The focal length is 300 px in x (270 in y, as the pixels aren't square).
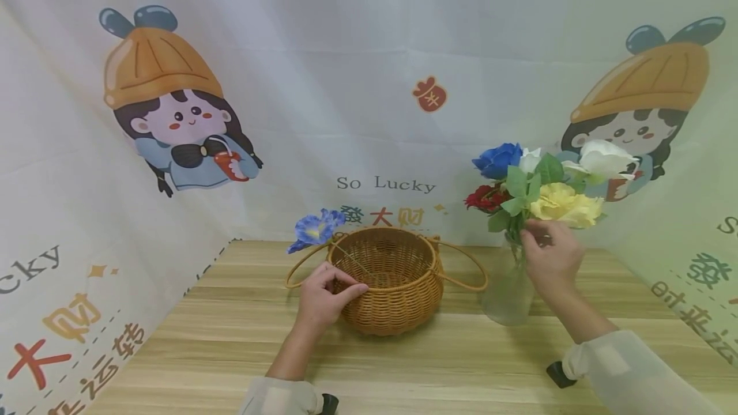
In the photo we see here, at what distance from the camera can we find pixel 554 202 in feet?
1.469

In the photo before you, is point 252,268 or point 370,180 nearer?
point 370,180

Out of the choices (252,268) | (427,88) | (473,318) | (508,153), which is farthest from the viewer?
(252,268)

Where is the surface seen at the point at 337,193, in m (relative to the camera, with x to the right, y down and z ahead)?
(-0.092, -0.032, 0.674)

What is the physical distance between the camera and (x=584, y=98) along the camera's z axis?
495 millimetres

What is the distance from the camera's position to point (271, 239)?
0.813 m

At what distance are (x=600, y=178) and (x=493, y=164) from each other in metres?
0.167

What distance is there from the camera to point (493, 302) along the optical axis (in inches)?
22.57

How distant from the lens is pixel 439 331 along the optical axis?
54.9cm

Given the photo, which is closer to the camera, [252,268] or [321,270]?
[321,270]

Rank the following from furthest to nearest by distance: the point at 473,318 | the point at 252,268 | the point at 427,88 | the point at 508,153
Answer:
the point at 252,268
the point at 473,318
the point at 427,88
the point at 508,153

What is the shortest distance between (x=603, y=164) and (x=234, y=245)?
2.694ft

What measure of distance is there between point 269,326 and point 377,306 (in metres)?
0.244

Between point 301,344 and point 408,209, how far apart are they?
1.299 feet

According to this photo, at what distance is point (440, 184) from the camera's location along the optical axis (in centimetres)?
63.0

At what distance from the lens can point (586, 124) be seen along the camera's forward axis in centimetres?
52.5

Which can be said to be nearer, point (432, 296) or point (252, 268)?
point (432, 296)

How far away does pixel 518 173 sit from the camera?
43.1 centimetres

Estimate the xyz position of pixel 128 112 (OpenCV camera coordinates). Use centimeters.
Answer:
(-42.9, -18.0, 51.3)

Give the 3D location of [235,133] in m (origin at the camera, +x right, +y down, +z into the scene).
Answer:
(-0.296, -0.169, 0.617)

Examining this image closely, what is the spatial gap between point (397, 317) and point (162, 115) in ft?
1.892

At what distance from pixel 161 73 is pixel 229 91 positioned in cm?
10.6

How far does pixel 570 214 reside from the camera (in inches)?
17.36
